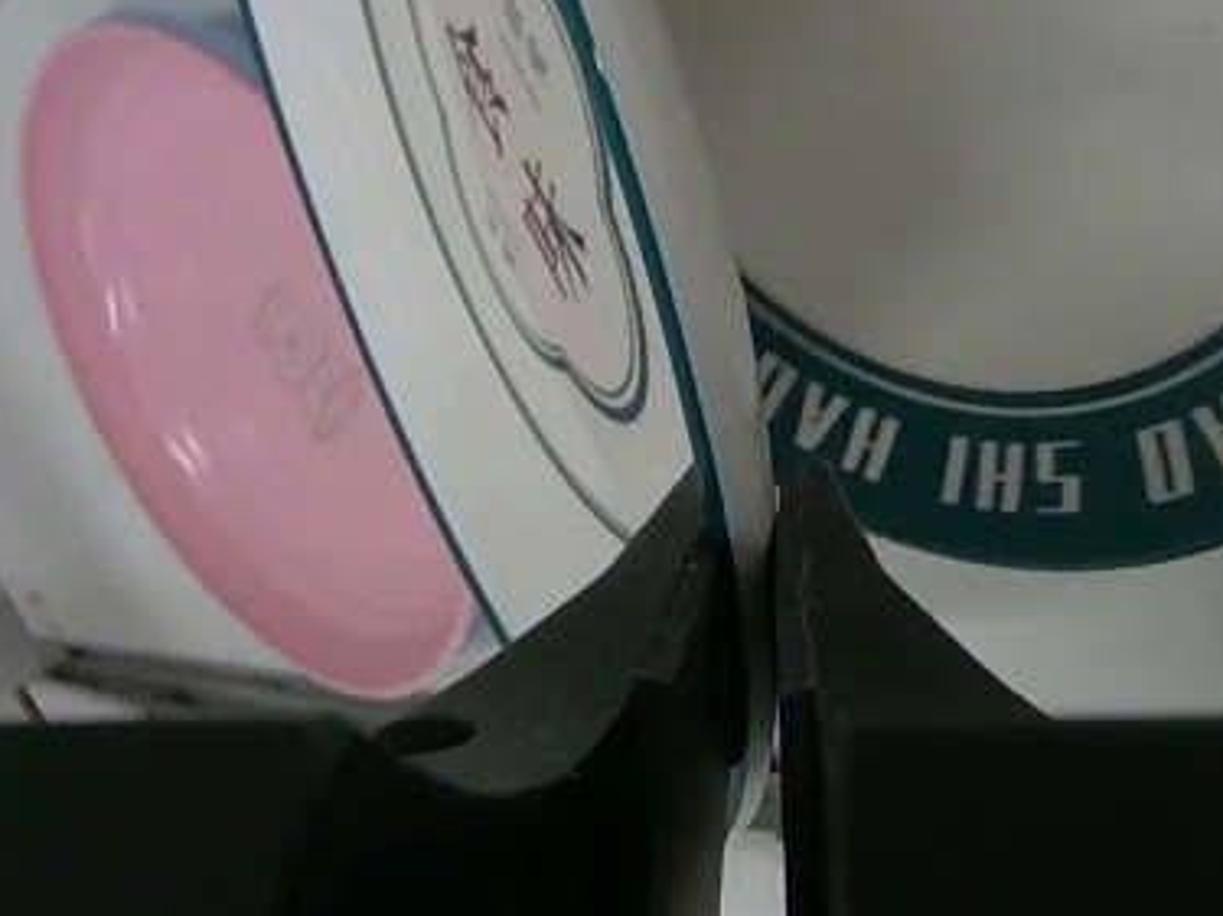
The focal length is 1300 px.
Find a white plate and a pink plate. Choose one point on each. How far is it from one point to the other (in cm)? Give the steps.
White plate: pixel (481, 99), depth ≈ 18.4 cm
Pink plate: pixel (203, 334), depth ≈ 39.6 cm
Difference across the image ≈ 14.3 cm
Depth difference = 39.6 - 18.4 = 21.2 cm
Distance = sqrt(difference across the image^2 + depth difference^2) = sqrt(14.3^2 + 21.2^2) = 25.6 cm
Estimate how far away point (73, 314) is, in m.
0.408
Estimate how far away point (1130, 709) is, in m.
0.246
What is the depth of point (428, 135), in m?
0.201
